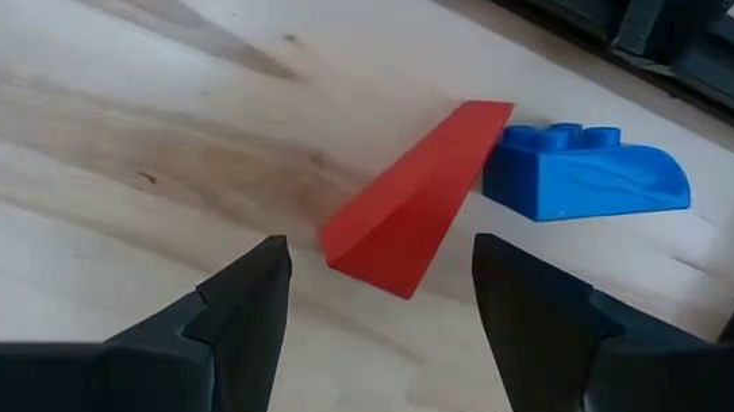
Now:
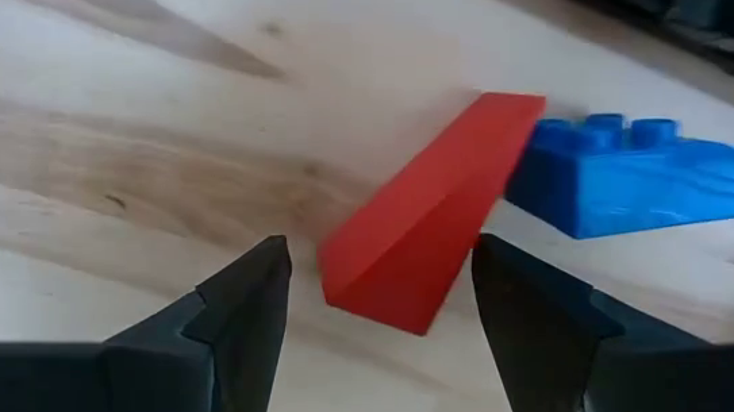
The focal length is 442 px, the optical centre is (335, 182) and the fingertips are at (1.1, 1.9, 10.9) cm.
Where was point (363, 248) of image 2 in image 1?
[361, 222]
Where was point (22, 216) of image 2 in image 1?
[65, 187]
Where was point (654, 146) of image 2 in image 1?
[601, 148]
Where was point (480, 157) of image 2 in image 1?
[458, 153]
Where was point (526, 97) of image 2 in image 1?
[498, 104]
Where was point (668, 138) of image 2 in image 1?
[612, 142]
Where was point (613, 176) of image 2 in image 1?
[567, 171]
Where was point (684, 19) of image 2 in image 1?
[624, 47]
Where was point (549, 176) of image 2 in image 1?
[514, 169]
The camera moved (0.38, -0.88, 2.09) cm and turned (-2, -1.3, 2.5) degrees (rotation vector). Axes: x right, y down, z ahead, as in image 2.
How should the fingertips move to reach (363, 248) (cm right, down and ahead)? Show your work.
Same point in image 1: (361, 222)
Lens distortion: small
With the camera's turn undone = (361, 222) rotated by (2, 1.3, -2.5) degrees = (372, 205)
Parallax in y = 205 - 248 = -43 px
Pixels from centre = 205 - 182 = 23 px
Depth = (focal length * move down - pixels from centre * move ahead) / parallax = (442 * (-0.88) - 23 * 2.09) / (-43) = (-388.96 - 48.07) / (-43) = -437.03 / (-43) = 10.2 cm
Right of the camera = (x - centre x) * depth / focal length = (363 - 335) * 10.2 / 442 = 0.6 cm
Down from the camera = (y - centre y) * depth / focal length = (248 - 182) * 10.2 / 442 = 1.5 cm
From the fingertips = (right, down, depth) - fingertips = (0.6, 1.5, 10.2) - (1.1, 1.9, 10.9) = (-0.5, -0.4, -0.7) cm
Between the fingers? yes
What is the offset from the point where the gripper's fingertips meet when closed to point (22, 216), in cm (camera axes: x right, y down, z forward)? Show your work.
Same point in image 1: (65, 187)
Lens distortion: small
With the camera's turn undone = (65, 187) rotated by (2, 1.3, -2.5) degrees = (79, 183)
Parallax in x = 79 - 22 = 57 px
Pixels from centre = 79 - 335 = -256 px
Depth = (focal length * move right - pixels from centre * move ahead) / parallax = (442 * 0.38 - (-256) * 2.09) / 57 = (167.96 - (-535.04)) / 57 = 703 / 57 = 12.3 cm
Right of the camera = (x - centre x) * depth / focal length = (22 - 335) * 12.3 / 442 = -8.7 cm
Down from the camera = (y - centre y) * depth / focal length = (216 - 182) * 12.3 / 442 = 0.9 cm
From the fingertips = (right, down, depth) - fingertips = (-8.7, 0.9, 12.3) - (1.1, 1.9, 10.9) = (-9.8, -1.0, 1.4) cm
Between the fingers? no
